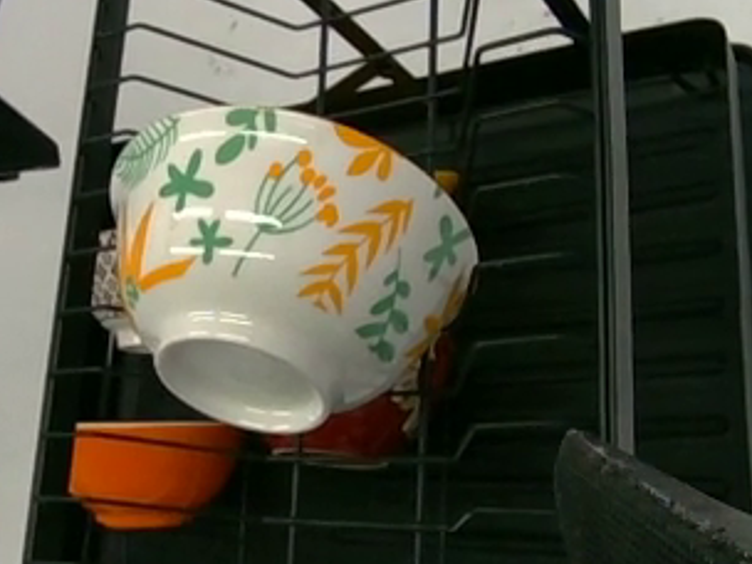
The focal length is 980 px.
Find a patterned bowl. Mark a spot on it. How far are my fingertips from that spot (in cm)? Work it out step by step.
Where the fingertips would meet: pixel (270, 426), depth ≈ 14.9 cm
Patterned bowl: pixel (295, 258), depth ≈ 25.6 cm
Ahead = object depth - fingertip depth = 25.6 - 14.9 = 10.7 cm
Right of the fingertips ≈ 0.6 cm
Down from the fingertips ≈ -3.1 cm
Straight-line distance = sqrt(ahead^2 + right^2 + down^2) = sqrt(10.7^2 + 0.6^2 + (-3.1)^2) = 11.2 cm
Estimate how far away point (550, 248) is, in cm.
53.6
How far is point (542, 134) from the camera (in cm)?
55.5
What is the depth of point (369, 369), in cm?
27.4
